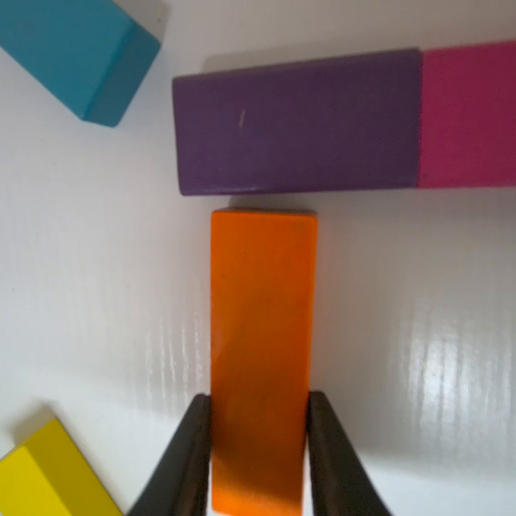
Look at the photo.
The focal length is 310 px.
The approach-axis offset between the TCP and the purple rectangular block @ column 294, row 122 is 1.9 centimetres.
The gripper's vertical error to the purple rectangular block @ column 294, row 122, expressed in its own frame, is 7.7 centimetres up.
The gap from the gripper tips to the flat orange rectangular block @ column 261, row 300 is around 3.8 centimetres.
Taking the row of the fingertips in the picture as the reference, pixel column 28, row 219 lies above it.
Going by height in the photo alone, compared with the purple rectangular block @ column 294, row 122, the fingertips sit lower.
